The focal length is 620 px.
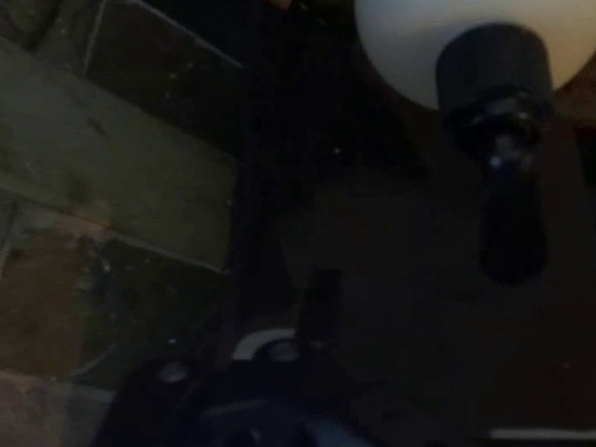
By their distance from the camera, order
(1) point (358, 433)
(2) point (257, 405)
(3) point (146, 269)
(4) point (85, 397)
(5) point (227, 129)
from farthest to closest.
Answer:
1. (5) point (227, 129)
2. (3) point (146, 269)
3. (4) point (85, 397)
4. (2) point (257, 405)
5. (1) point (358, 433)

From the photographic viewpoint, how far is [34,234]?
189mm

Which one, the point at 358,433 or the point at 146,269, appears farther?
the point at 146,269

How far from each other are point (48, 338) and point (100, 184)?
0.051 m

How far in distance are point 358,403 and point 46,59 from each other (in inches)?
6.57

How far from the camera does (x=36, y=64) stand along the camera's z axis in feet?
0.683

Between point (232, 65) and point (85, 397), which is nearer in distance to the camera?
point (85, 397)

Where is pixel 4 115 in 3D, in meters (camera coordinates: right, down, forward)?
(-0.084, -0.031, 0.196)

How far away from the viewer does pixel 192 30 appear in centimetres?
25.7

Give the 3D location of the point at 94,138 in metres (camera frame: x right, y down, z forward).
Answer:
(-0.064, -0.027, 0.212)

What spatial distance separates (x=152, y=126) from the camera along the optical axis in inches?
8.99

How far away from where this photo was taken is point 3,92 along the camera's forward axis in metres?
0.198

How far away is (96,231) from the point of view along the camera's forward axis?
20.1 cm

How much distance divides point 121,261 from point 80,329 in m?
0.025

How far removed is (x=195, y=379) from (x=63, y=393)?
0.274ft

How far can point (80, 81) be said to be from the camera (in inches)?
8.51

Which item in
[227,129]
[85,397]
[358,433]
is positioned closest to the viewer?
[358,433]

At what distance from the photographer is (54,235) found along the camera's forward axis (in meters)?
0.193

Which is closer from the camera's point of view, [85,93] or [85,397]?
[85,397]

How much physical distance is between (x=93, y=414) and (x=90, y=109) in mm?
97

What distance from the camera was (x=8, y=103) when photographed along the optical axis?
0.198m

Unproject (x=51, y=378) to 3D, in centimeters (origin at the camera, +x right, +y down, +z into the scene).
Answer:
(-6.6, 4.2, 17.9)

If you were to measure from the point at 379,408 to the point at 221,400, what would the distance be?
34 millimetres
